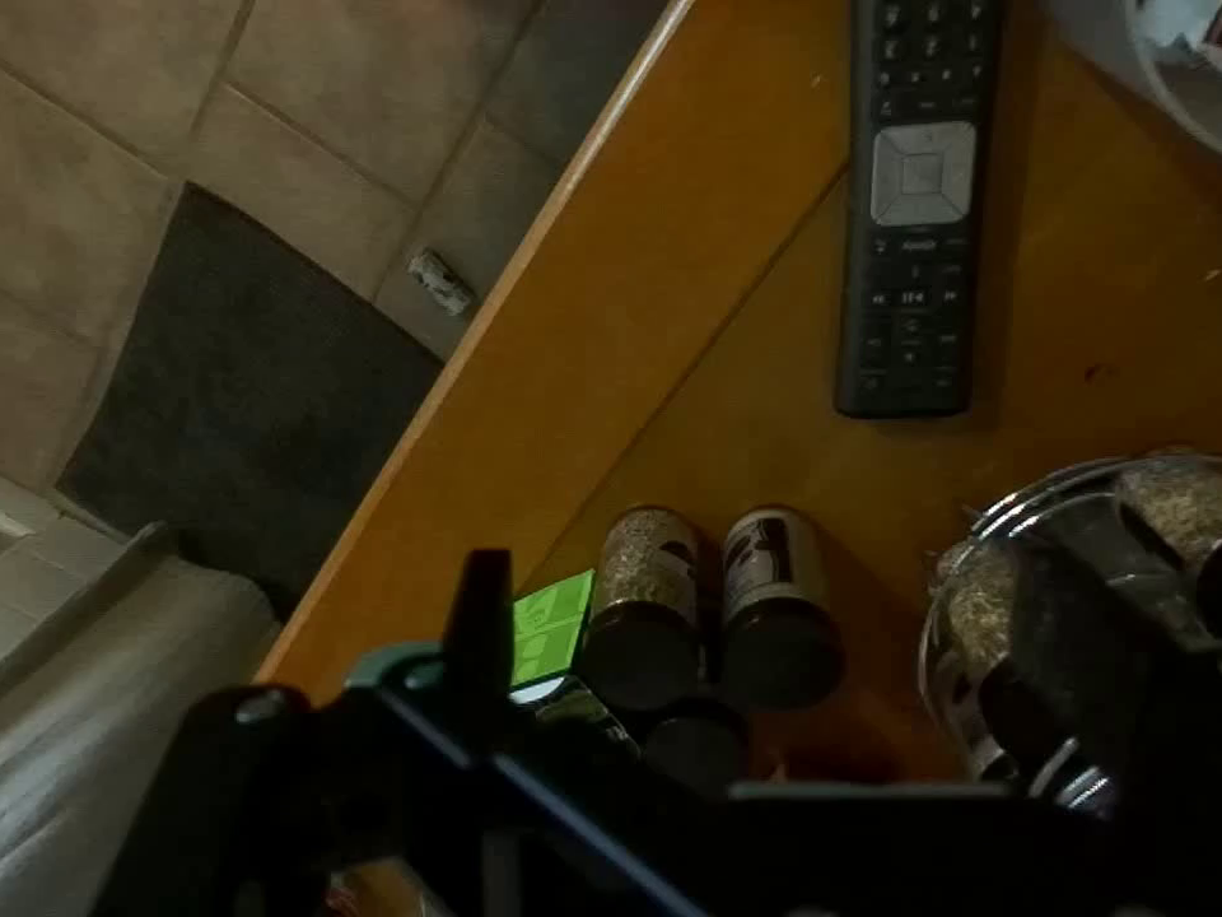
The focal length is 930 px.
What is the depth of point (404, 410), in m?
1.390
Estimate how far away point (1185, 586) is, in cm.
32.8
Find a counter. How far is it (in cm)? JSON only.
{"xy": [738, 434], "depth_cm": 41.1}
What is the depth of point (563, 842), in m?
0.084
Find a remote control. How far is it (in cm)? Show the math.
Location: (915, 256)
Edges: (848, 205), (981, 212)
Size in pixels = √((981 - 848)² + (212 - 205)²) = 133 px
Physical size ≈ 4.6 cm
Distance = focal length × physical size / size in pixels = 930 × 4.6 / 133 = 32.2 cm
